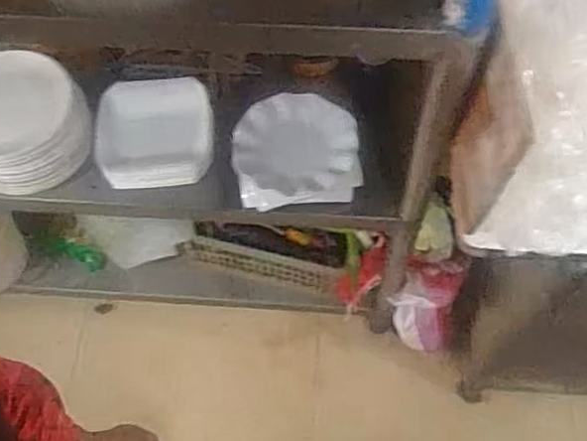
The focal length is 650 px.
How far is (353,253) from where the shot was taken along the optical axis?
142.3cm

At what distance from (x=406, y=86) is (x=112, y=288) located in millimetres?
866

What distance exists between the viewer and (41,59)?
3.759 ft

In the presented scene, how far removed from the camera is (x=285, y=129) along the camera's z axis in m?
1.14

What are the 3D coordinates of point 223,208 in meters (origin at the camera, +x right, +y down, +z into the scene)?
(-0.121, -0.022, 1.131)

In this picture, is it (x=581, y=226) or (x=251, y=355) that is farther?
(x=251, y=355)

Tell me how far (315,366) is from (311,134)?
69.3 centimetres

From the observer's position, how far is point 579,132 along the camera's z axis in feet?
2.72

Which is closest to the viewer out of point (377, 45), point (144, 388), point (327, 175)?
point (377, 45)

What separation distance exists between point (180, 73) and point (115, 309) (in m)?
0.75

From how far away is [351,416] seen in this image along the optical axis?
5.050 ft

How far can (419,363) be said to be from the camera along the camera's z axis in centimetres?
159.8

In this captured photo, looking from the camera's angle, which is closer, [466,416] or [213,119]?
[213,119]

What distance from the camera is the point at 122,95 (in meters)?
1.14

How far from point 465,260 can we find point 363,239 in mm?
214

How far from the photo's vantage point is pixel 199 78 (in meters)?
1.16

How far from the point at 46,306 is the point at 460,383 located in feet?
3.41

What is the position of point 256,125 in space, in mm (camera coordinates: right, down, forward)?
(-65, -165, 1140)

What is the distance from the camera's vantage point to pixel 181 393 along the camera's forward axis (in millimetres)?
1587

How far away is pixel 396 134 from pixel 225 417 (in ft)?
2.73

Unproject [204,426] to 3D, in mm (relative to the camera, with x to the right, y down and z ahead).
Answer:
(-211, 489, 1549)

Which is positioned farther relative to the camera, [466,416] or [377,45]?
[466,416]

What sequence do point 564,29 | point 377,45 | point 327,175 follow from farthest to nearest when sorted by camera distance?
point 327,175
point 564,29
point 377,45
